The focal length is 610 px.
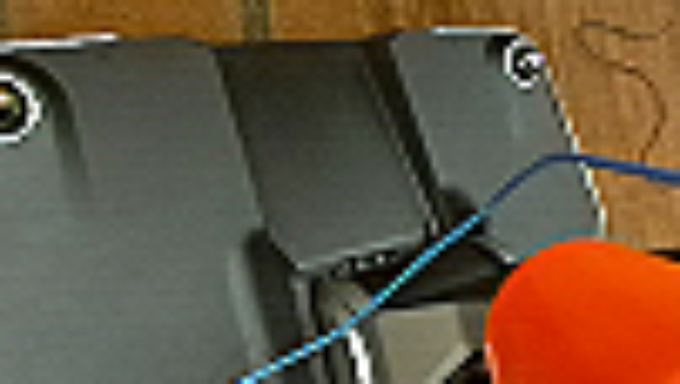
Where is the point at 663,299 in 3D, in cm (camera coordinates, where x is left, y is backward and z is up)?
(-6.6, -11.8, -2.2)

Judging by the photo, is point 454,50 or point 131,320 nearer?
point 131,320

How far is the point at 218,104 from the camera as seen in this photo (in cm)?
53.3

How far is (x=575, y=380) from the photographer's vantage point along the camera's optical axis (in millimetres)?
117

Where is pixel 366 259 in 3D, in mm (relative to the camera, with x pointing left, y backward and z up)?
(-28, -602, -66)

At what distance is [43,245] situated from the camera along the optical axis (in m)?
0.46

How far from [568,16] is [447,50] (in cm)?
70.2

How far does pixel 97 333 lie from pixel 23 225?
0.300ft

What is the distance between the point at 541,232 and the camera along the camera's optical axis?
0.66m

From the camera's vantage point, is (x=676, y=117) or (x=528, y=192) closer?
(x=528, y=192)

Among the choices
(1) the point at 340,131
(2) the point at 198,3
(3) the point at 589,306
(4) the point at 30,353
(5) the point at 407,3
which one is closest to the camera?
(3) the point at 589,306

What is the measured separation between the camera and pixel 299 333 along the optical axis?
493 mm

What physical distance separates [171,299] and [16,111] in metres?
0.17

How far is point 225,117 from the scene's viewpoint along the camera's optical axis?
0.53 metres

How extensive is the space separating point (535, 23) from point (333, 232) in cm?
81.2

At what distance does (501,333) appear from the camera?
0.532 feet

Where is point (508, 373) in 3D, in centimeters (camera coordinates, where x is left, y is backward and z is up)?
(-4.2, -14.8, -4.5)

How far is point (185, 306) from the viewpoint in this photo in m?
0.48

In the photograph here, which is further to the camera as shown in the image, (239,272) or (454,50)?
(454,50)

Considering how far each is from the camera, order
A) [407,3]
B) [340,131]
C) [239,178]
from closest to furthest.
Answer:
1. [239,178]
2. [340,131]
3. [407,3]

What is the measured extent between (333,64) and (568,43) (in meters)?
0.78

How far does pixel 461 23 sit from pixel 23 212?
828 mm

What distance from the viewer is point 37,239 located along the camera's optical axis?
46.0cm
